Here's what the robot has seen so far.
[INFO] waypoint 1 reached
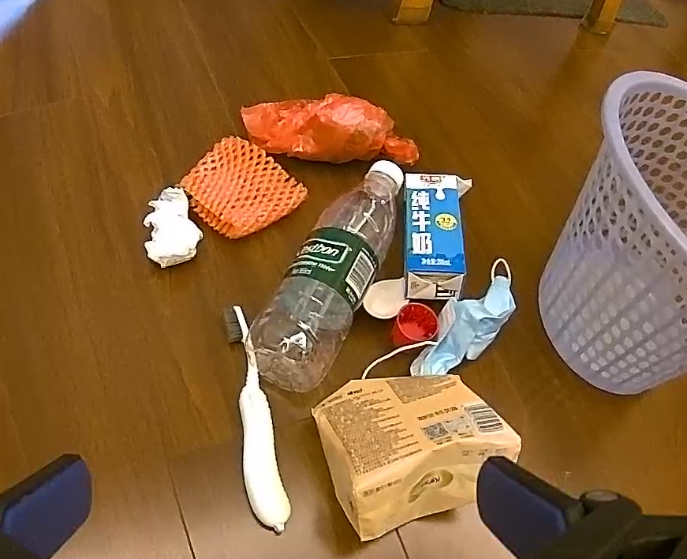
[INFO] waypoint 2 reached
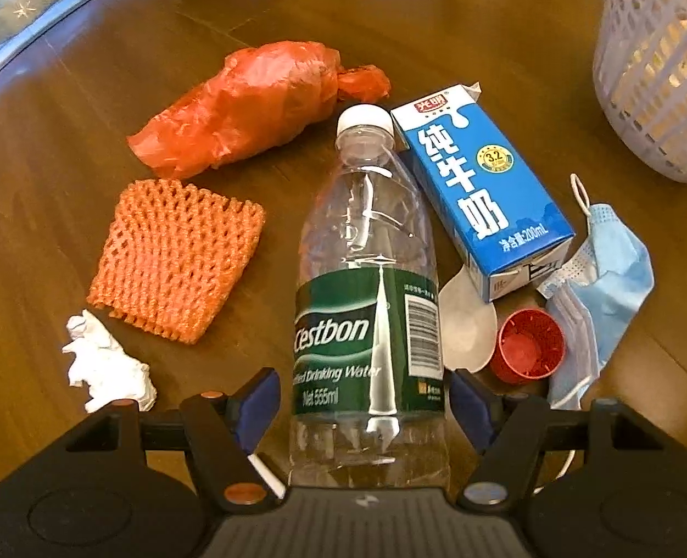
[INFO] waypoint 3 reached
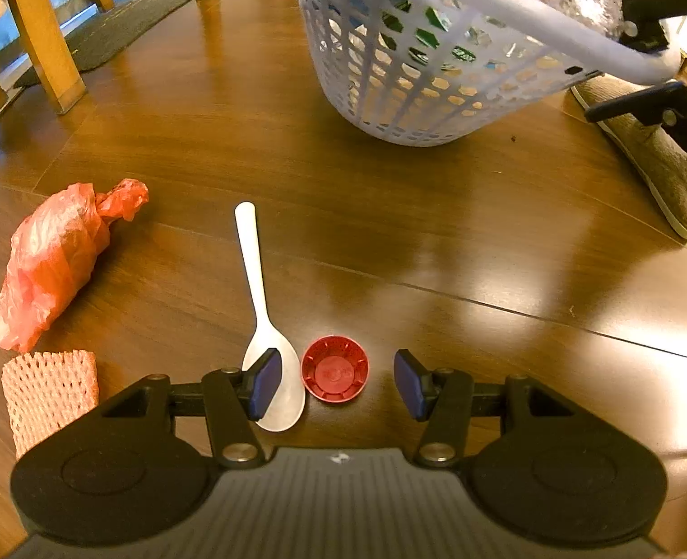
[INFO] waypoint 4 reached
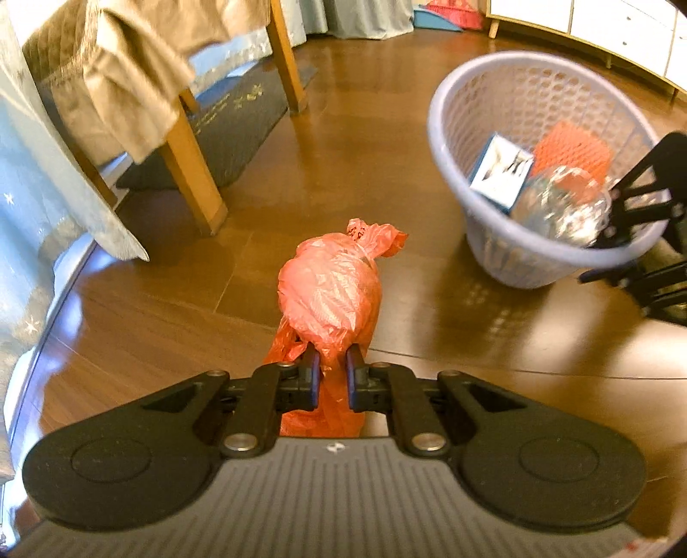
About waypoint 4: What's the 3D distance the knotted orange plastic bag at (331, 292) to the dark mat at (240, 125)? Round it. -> 68 cm
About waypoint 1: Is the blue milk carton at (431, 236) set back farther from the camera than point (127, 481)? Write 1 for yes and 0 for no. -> 1
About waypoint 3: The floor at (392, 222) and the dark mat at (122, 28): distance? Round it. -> 68 cm
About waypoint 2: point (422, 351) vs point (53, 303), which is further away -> point (53, 303)
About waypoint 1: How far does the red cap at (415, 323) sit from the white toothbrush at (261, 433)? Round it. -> 16 cm
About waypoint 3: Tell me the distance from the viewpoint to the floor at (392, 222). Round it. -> 23 cm
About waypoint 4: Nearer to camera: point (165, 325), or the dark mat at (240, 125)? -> point (165, 325)
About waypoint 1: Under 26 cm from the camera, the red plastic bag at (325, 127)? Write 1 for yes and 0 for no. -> 0
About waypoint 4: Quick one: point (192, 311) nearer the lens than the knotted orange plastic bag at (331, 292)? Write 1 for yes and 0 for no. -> 0
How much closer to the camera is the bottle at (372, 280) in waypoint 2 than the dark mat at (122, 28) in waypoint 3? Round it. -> 25 cm
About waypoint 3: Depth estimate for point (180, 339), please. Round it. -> 19 cm
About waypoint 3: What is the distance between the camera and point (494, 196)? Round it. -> 24 cm
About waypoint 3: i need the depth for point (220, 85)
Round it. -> 29 cm
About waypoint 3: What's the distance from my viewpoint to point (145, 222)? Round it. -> 22 cm
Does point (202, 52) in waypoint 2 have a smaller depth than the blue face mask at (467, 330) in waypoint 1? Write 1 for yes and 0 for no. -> 1
